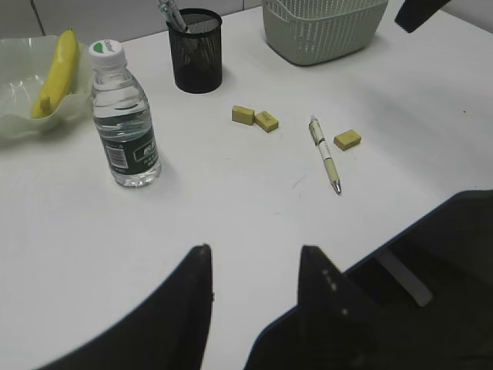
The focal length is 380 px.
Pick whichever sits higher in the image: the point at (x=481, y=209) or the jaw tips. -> The point at (x=481, y=209) is higher in the image.
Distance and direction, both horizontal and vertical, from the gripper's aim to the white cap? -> You'd go 13.3 centimetres to the left and 5.1 centimetres up.
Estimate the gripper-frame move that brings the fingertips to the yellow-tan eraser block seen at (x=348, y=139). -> Using the gripper's own axes, the move from the fingertips to the yellow-tan eraser block seen at (x=348, y=139) is 13.4 centimetres to the right, 7.0 centimetres down and 40.1 centimetres forward.
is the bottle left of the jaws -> Yes.
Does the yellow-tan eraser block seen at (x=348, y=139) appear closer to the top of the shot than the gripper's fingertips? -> Yes.
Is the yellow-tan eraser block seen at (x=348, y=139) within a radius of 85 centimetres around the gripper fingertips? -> Yes.
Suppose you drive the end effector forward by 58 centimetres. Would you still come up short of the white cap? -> No.
